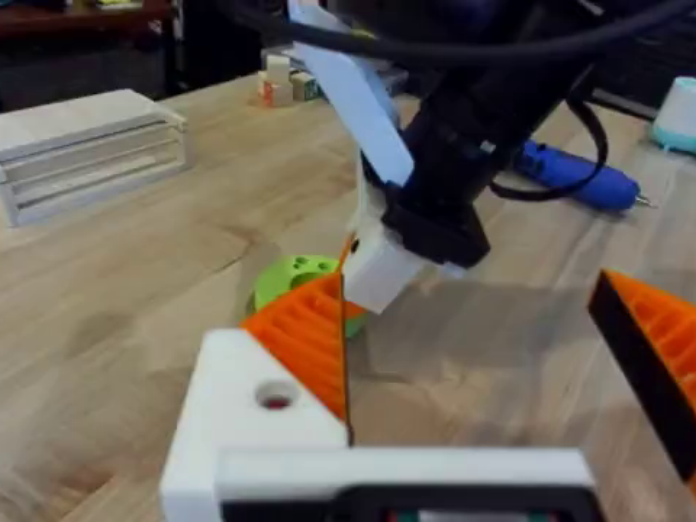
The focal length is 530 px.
(1) At what distance from the camera does the point at x=79, y=142 appear, in centimeters? Roughly is fine. Tell me briefly.
Solution: Approximately 49 cm.
(2) Is the point at x=619, y=303 further back in the scene than the point at x=456, y=316? Yes or no?
Solution: No
(3) Please compute the straight-line distance between the point at x=619, y=303 and the point at x=181, y=39. Give it in centimeters. Roughly is fine. Answer in a sentence.
Solution: It's about 291 cm.
(4) Checking: how far is the point at x=42, y=318 from my camera right now, in centimeters? Roughly is fine. Tell me briefly.
Solution: Looks like 37 cm.
(5) I'd like the distance from the camera to the point at x=123, y=369. Give it in centimeters. Roughly is fine. Tell me briefly.
Solution: Looks like 35 cm.
(6) If I'm looking through this camera, how far away is the point at x=181, y=39, in centimeters? Roughly is fine. Answer in a sentence.
Solution: That's 268 cm.
(7) need distance the point at x=42, y=318 to the point at x=456, y=316
Give it in centimeters. Roughly is fine. Tell me briefly.
Solution: Looks like 31 cm.
